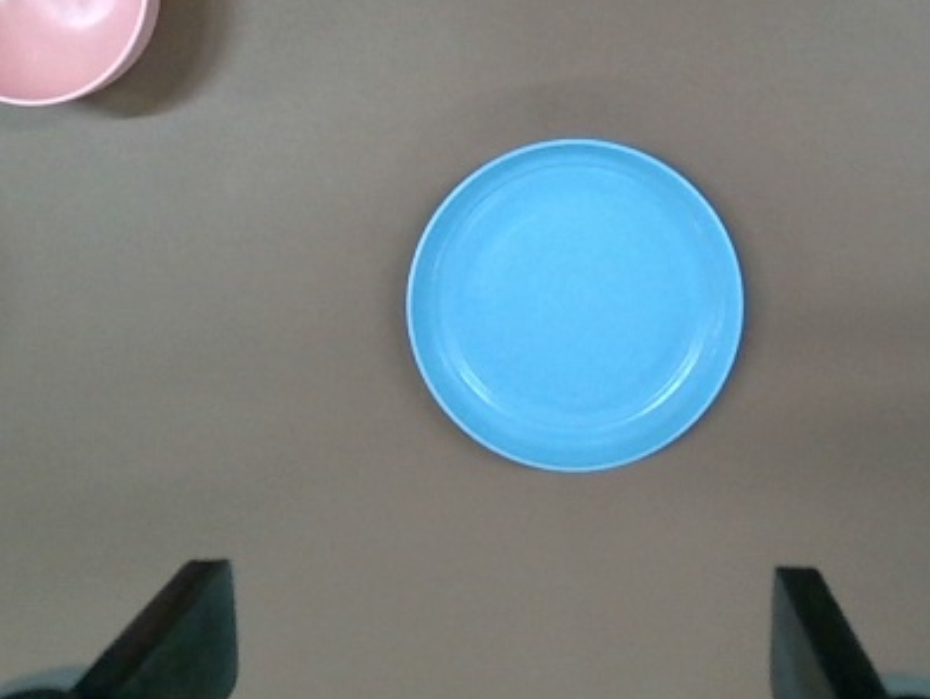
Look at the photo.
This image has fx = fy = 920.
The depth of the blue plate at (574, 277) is 55.5cm.
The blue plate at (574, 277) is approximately 19.9cm in width.
